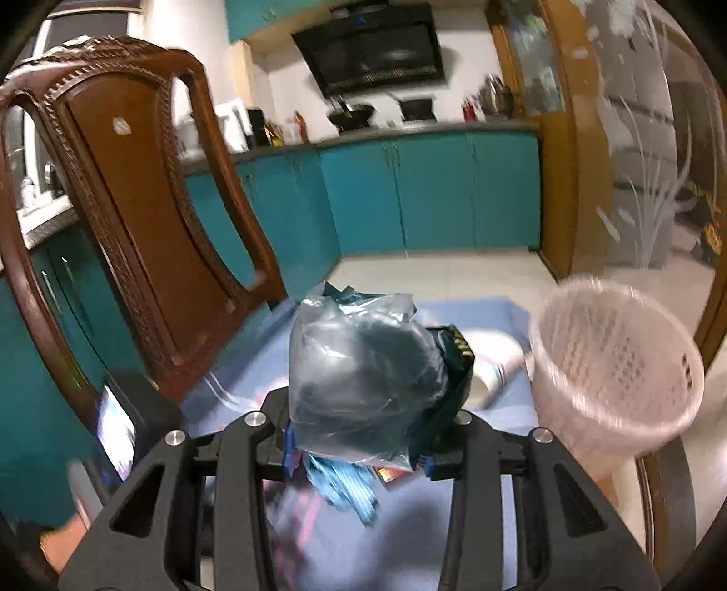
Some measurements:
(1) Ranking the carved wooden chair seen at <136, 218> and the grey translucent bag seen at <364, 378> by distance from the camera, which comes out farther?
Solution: the carved wooden chair
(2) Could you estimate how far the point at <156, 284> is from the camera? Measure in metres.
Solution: 0.3 meters
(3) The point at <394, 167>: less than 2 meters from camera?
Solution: yes
